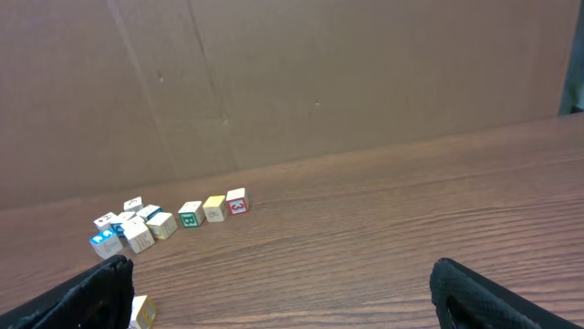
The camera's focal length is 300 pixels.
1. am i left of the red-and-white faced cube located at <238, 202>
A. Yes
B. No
B. No
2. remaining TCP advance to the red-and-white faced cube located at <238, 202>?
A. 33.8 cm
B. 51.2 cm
A. 33.8 cm
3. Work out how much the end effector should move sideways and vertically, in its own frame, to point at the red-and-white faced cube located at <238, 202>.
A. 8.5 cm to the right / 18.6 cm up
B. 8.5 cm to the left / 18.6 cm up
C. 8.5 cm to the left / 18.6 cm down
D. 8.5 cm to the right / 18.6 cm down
C. 8.5 cm to the left / 18.6 cm down
